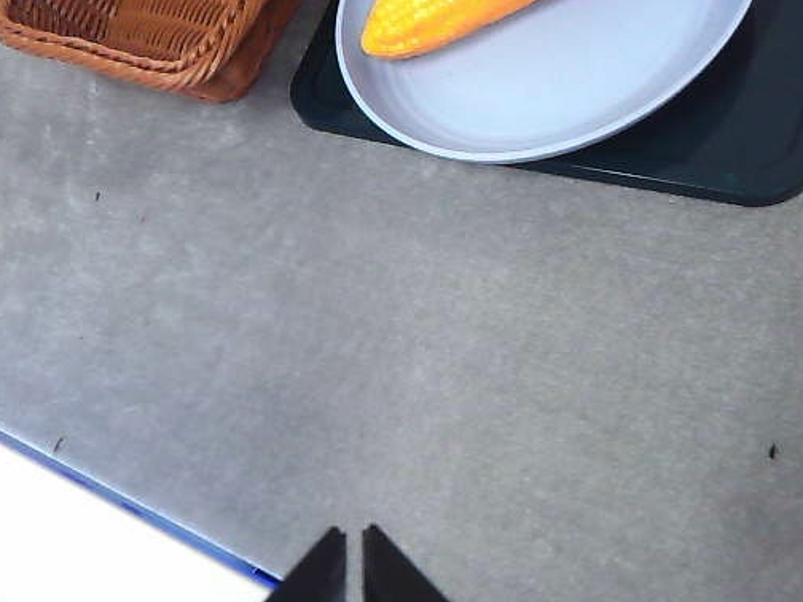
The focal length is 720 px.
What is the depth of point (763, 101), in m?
0.311
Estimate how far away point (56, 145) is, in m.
0.476
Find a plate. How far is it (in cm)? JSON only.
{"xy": [569, 70], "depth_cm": 34.9}
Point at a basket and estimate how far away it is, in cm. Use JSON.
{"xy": [201, 46], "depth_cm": 36.9}
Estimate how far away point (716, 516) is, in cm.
27.2
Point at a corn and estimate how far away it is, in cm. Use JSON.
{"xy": [407, 26], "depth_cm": 35.9}
